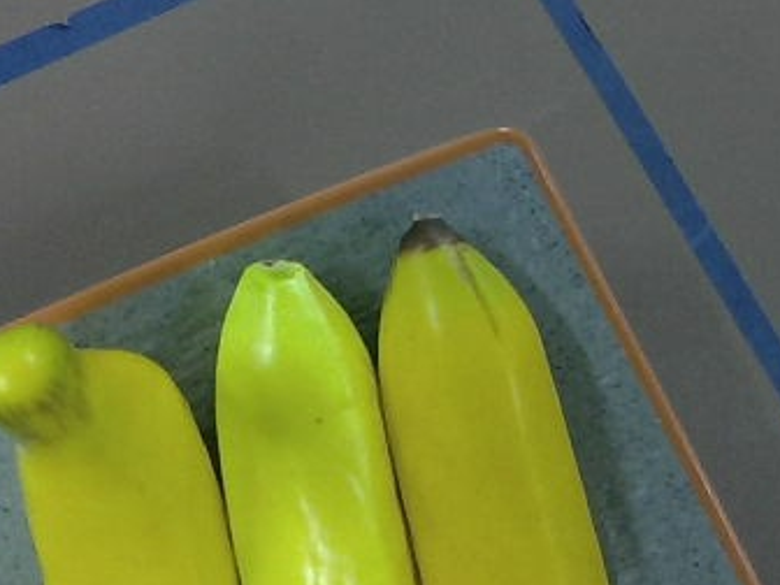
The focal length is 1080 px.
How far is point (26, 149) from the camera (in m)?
0.29
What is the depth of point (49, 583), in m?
0.20
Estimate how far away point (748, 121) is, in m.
0.35
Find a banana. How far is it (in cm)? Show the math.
Position in the image: (126, 516)
Opposite edges: (44, 574), (226, 529)
Size in the image = √((226 − 44)² + (574 − 529)²) = 187 px
True size ≈ 3.3 cm
Distance from the camera = focal length × true size ÷ size in the image = 1080 × 3.3 ÷ 187 = 19.1 cm
